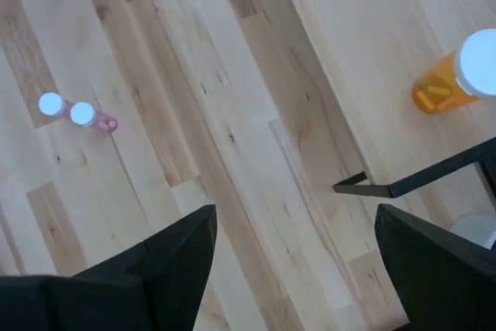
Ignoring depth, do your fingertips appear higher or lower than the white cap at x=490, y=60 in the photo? lower
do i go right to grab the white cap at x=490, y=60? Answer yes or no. yes
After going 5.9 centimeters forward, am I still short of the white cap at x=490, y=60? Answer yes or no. yes
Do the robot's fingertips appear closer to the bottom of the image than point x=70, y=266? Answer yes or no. no
